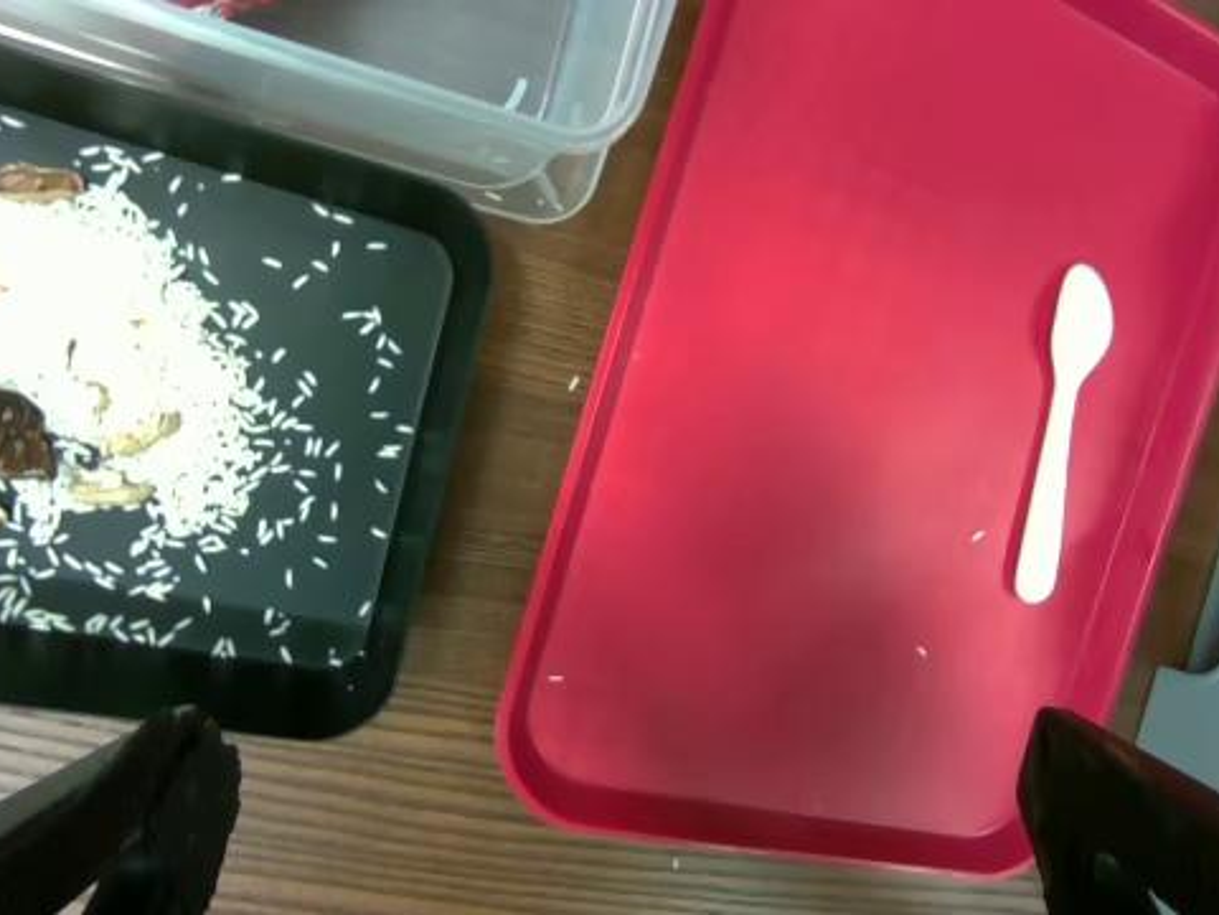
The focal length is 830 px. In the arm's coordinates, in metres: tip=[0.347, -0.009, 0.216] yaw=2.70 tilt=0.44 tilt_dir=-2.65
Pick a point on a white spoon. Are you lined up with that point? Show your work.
White spoon: pixel (1080, 334)
Going straight down, the gripper lands at: (461, 487)
Offset right in the image: about 0.279 m
Offset up in the image: about 0.065 m
Image right, in the arm's axes = (cos(yaw), sin(yaw)) = (cos(2.70), sin(2.70)) = (-0.904, 0.427)
Image up, in the arm's axes = (-sin(yaw), cos(yaw)) = (-0.427, -0.904)
Move = offset right * image right + offset up * image up = 0.279 * (-0.904, 0.427) + 0.065 * (-0.427, -0.904) = (-0.280, 0.060) m
Target = tip + move = (0.347, -0.009) + (-0.280, 0.060) = (0.067, 0.051) m
Distance to move = sqrt((-0.280)^2 + 0.060^2) = 0.286 m
Lined up (within 0.02 m)? 0.286 >= 0.02, so no
